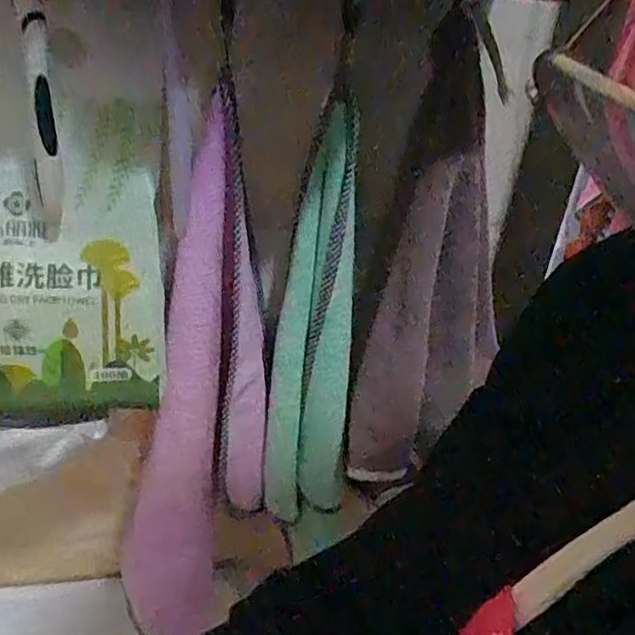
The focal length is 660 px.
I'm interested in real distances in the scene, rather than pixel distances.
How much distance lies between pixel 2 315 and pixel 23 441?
0.09 meters

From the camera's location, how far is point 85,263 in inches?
14.09

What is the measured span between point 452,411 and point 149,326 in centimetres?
20.2

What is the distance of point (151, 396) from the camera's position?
404 mm

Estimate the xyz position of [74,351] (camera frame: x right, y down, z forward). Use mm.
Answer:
(-138, 20, 373)

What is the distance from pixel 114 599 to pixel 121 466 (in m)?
0.16

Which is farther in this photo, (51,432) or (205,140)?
(51,432)

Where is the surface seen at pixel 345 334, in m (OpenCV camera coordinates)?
(0.019, 0.012, 0.456)

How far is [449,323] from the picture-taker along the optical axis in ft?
1.38

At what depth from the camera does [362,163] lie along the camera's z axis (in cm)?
40.2

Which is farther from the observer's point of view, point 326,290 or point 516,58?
point 326,290

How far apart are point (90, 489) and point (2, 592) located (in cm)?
14.5

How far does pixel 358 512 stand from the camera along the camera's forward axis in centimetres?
51.7

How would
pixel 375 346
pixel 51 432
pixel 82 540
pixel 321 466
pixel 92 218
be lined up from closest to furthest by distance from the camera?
pixel 92 218, pixel 51 432, pixel 375 346, pixel 321 466, pixel 82 540

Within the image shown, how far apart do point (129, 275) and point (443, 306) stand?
19.2cm

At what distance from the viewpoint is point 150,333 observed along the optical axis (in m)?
0.38

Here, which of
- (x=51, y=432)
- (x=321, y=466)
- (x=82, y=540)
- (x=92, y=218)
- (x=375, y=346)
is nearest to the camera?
(x=92, y=218)

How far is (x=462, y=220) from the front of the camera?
0.40 m

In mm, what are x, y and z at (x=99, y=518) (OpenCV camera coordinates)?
(-189, 175, 571)

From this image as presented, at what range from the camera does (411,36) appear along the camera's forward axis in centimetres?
37.8

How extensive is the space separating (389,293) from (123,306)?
16.6 cm

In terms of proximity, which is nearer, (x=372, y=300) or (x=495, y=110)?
(x=495, y=110)

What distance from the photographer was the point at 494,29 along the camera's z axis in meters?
0.38
